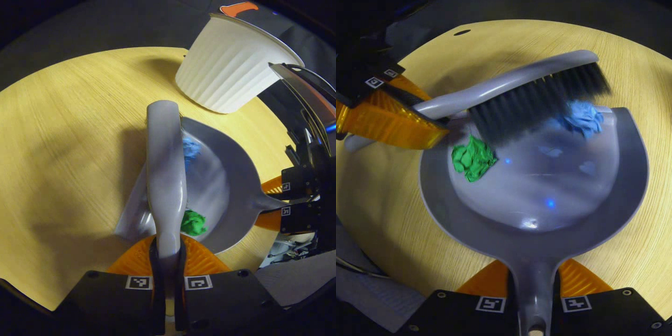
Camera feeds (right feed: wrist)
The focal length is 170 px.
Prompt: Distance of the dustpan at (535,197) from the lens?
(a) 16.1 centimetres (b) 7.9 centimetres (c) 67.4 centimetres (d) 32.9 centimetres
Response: a

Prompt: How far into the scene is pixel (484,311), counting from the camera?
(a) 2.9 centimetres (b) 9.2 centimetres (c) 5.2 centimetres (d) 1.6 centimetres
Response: c

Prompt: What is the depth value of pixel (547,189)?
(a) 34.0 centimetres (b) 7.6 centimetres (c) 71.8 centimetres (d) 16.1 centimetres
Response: d

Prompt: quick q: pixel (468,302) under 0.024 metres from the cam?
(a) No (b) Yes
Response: a

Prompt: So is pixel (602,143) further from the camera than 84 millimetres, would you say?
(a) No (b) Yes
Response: b

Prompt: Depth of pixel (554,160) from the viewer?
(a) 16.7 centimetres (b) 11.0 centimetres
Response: a

